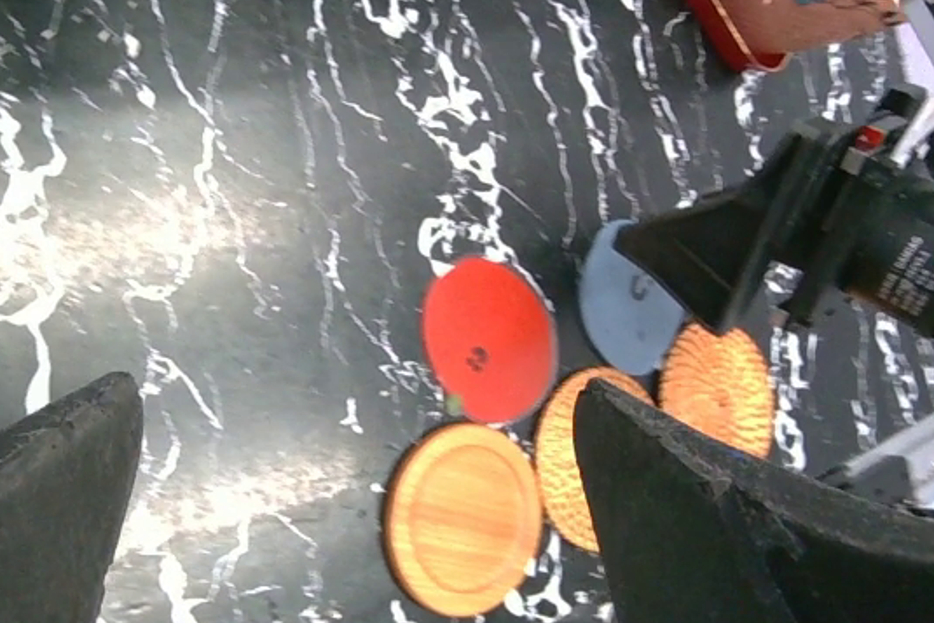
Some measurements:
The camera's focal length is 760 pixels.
To bring the red coaster at 486,318 to the blue-grey coaster at 629,309, should the robot move it toward the left or the right side of the image?
Right
Compared with the gripper, is the orange black-marked coaster at 716,397 farther left? (yes/no)
No
